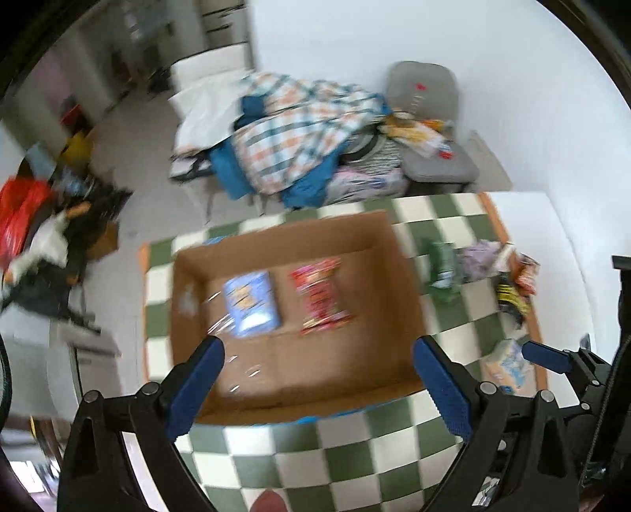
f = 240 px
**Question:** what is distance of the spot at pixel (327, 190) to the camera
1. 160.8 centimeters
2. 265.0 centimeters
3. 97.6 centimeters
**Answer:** 3.

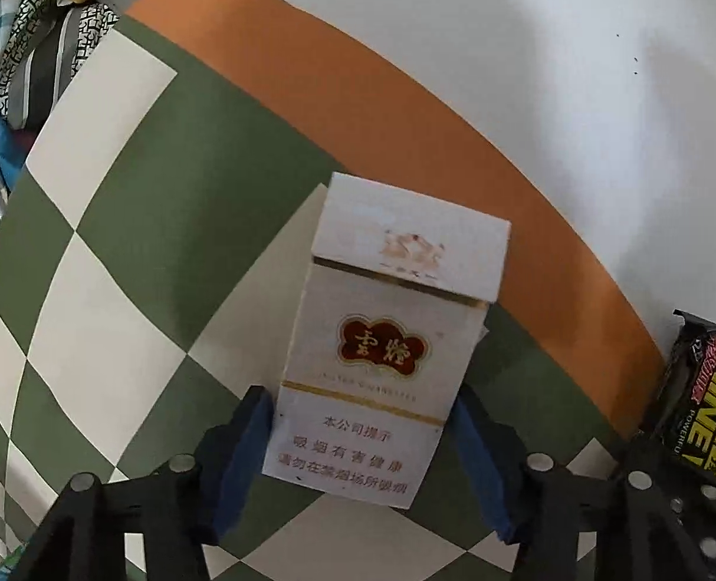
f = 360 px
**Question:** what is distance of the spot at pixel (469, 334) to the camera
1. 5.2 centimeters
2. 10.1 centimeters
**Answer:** 2.

